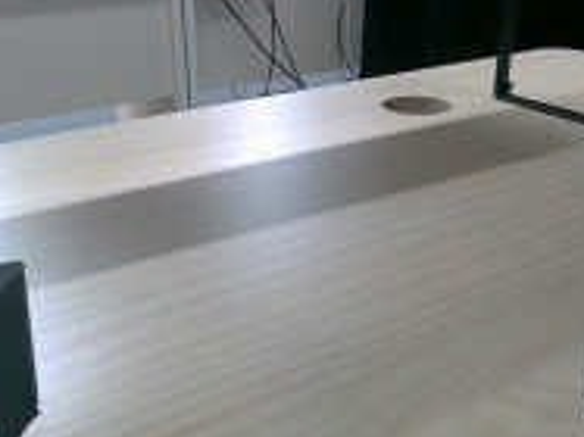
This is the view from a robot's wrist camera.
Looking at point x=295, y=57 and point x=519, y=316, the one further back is point x=295, y=57.
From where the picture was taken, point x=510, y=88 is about 26in away.
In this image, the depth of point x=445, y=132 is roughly 23in.
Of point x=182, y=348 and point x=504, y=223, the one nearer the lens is point x=182, y=348.
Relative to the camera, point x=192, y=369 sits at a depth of 11in.
